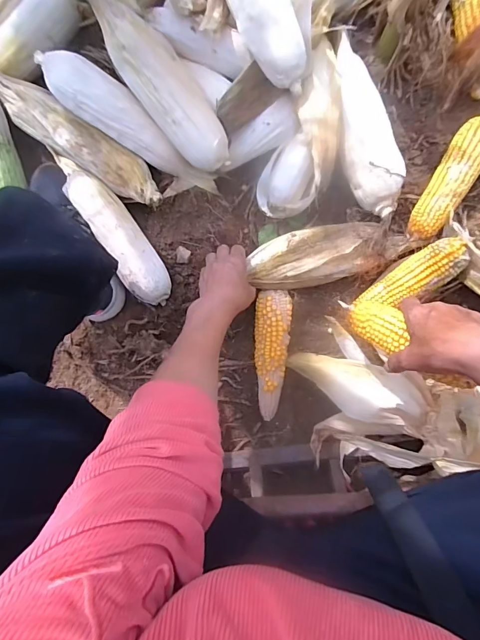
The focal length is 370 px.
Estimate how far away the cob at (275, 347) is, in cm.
59.8
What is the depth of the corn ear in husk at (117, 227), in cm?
56.4
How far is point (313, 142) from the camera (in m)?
0.51
